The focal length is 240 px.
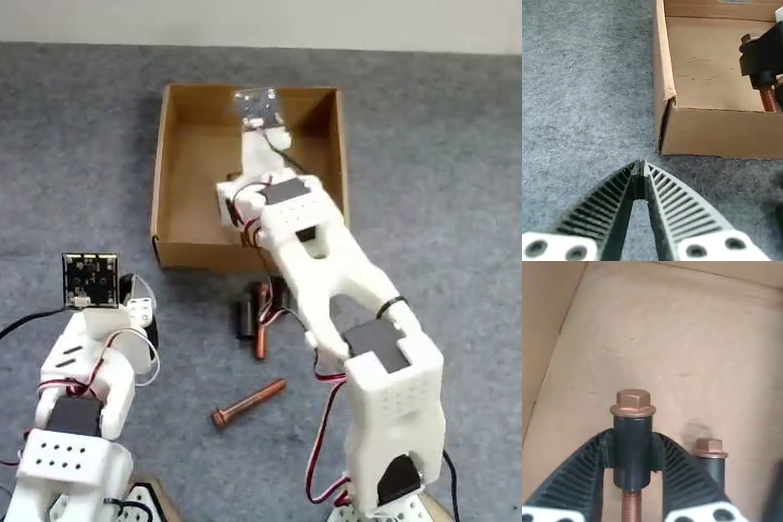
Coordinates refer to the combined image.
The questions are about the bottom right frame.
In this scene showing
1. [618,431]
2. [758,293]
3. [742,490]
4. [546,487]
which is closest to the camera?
[546,487]

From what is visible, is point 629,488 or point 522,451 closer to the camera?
point 629,488

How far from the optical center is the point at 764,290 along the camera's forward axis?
6.85 inches

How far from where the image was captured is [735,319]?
174mm

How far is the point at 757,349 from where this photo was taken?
0.551ft

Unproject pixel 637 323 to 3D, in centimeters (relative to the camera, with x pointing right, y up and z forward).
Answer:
(-1.2, 5.1, 18.4)

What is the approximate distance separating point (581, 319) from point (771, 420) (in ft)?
0.511

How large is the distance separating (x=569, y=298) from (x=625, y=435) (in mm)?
130

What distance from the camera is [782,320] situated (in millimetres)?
169

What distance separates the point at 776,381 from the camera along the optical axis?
163 mm

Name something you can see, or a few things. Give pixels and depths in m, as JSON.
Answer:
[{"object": "black sleeve", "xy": [631, 465], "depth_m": 0.115}, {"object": "copper bolt", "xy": [632, 401], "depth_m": 0.112}]

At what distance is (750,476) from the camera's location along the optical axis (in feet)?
0.507

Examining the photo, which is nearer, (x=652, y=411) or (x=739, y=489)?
(x=652, y=411)

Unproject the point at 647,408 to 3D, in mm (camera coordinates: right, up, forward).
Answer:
(-2, -8, 116)

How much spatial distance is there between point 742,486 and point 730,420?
0.138ft

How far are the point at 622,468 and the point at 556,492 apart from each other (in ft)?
0.118

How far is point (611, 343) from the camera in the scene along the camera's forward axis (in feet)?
0.601

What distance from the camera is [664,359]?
17.6cm
